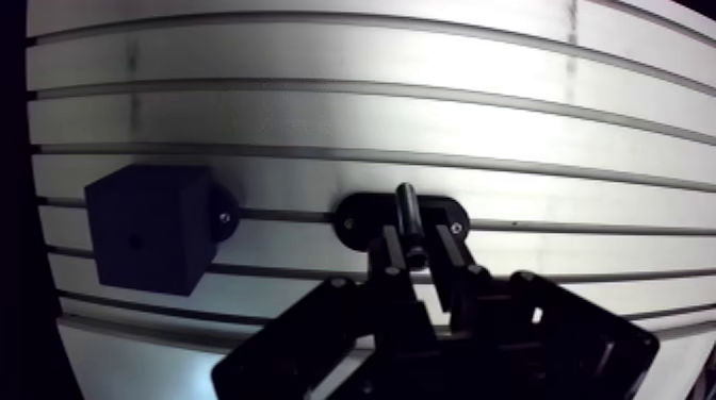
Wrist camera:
<question>Which one's further back, the block at [149, 226] or the holder at [357, 218]? Reply in plain English.</question>
<answer>Depth comparison of the block at [149, 226] and the holder at [357, 218]: the farther is the holder.</answer>
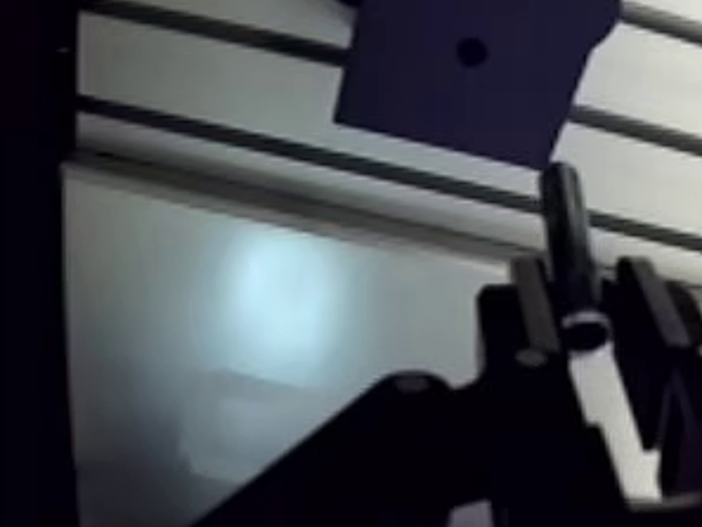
<question>Which one's further back, point [507, 154] or point [138, 339]? Reply in plain English.</question>
<answer>Depth comparison of point [507, 154] and point [138, 339]: the farther is point [138, 339].</answer>
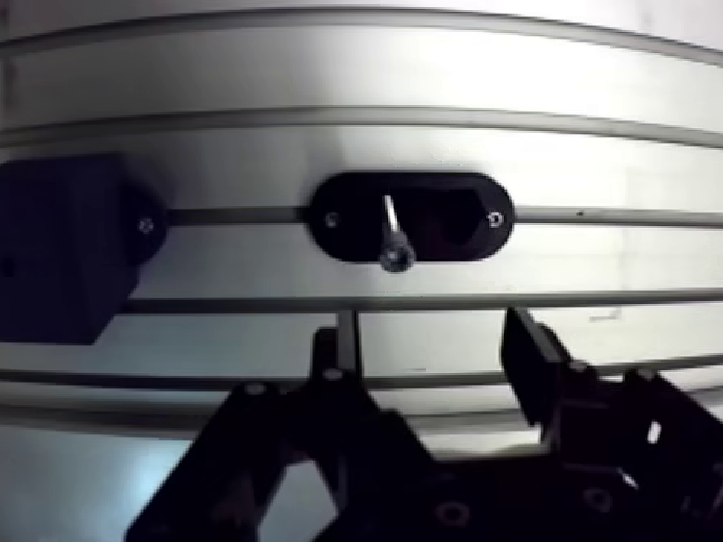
<question>Which one's further back, the black oval holder at [455, 218] or the dark block at [26, 267]? Reply in plain English.</question>
<answer>Depth comparison of the black oval holder at [455, 218] and the dark block at [26, 267]: the farther is the black oval holder.</answer>
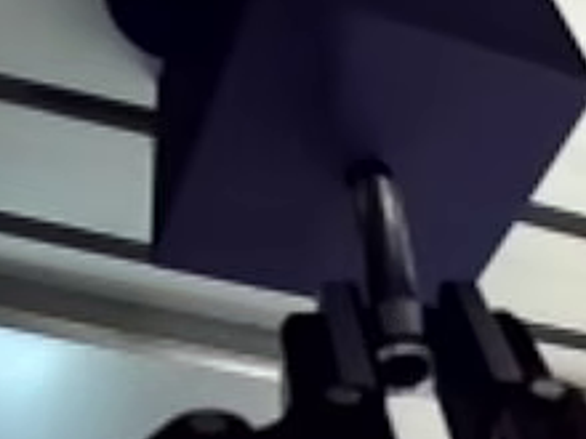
<question>Which one's further back, point [158, 360] or point [331, 19]? Reply in plain English.</question>
<answer>Depth comparison of point [158, 360] and point [331, 19]: the farther is point [158, 360].</answer>
